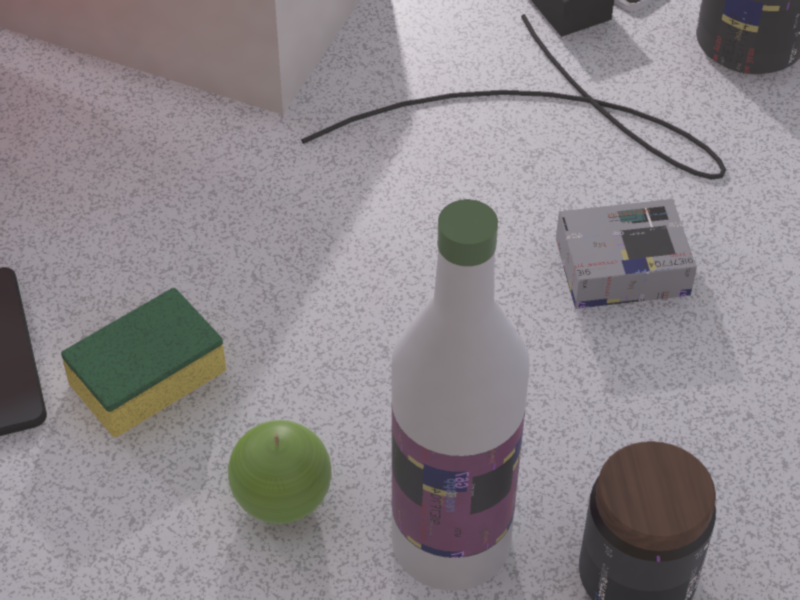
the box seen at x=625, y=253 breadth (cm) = 9.0
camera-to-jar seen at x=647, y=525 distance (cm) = 94.2
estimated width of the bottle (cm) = 7.3
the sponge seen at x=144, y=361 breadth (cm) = 6.7
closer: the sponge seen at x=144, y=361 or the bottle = bottle
